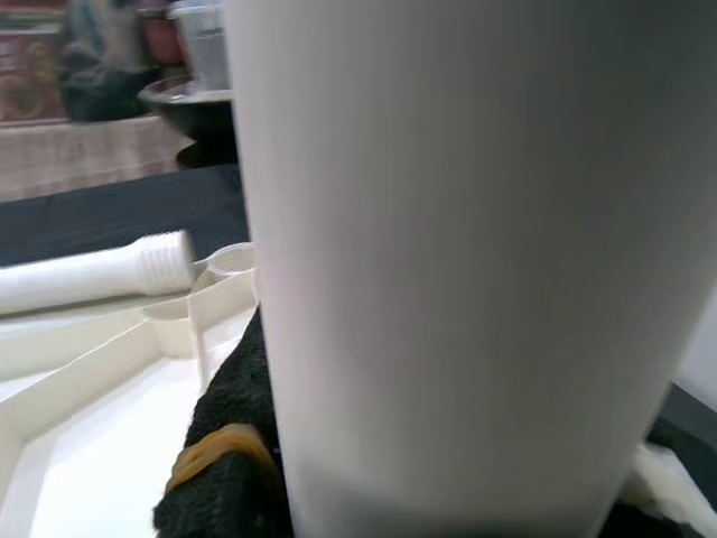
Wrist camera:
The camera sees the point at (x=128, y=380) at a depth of 8.9in.
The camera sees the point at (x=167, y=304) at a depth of 9.6in.
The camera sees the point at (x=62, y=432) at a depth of 8.0in.
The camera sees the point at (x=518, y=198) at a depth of 1.8in.
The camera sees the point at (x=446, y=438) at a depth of 2.4in.
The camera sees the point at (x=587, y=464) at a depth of 2.6in.
